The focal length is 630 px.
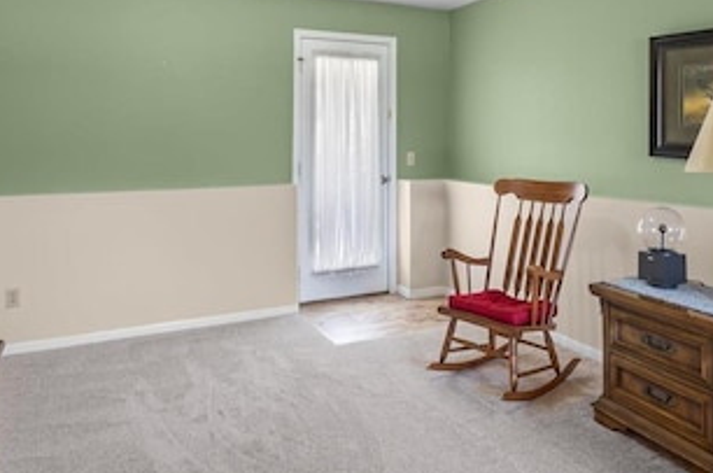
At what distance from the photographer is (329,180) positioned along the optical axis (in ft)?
15.8

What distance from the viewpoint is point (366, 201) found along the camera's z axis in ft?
16.4

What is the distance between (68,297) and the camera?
13.3 ft

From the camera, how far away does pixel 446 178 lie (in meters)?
5.21

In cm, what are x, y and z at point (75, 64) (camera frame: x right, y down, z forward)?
(-175, -110, 390)

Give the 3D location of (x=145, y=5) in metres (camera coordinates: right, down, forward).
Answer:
(-1.38, -1.54, 4.01)

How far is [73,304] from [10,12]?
181 centimetres

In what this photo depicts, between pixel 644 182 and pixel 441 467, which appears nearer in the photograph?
pixel 441 467

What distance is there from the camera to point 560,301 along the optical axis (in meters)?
3.97

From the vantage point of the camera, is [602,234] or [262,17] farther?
[262,17]

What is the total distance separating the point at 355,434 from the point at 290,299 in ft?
6.33

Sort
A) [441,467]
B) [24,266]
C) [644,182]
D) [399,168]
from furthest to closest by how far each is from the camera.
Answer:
[399,168]
[24,266]
[644,182]
[441,467]

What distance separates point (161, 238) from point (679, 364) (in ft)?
10.3

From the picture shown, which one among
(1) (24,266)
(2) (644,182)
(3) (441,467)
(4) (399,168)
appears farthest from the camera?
(4) (399,168)

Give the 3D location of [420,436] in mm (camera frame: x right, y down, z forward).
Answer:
(285, 832, 2824)

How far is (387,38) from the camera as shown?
480 centimetres

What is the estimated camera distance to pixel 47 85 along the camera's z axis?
3861 mm

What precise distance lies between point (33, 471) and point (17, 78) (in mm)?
2332

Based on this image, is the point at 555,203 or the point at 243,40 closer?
the point at 555,203

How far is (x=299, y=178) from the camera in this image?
4678 mm

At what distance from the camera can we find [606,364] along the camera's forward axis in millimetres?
2863

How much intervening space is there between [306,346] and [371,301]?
3.68 ft

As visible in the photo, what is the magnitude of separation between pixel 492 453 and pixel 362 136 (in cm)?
281
